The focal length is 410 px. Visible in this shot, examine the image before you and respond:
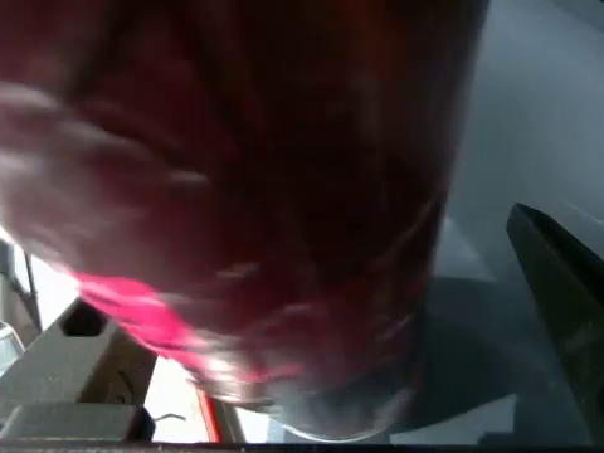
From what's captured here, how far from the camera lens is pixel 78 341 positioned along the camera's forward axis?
0.262 ft

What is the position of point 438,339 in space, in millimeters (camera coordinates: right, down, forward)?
(59, 49, 175)

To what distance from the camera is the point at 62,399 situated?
0.223ft

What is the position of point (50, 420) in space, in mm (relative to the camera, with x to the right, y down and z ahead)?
(-38, 29, 64)

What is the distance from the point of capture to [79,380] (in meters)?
0.071

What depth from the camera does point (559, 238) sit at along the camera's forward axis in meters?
0.094

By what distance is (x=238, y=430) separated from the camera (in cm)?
16.7

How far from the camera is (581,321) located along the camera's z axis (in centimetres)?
8.2

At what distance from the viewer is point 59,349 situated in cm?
7.8

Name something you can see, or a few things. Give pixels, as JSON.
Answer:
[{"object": "can", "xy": [264, 188]}]

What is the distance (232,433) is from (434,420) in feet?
0.264

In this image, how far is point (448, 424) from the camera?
15.6cm
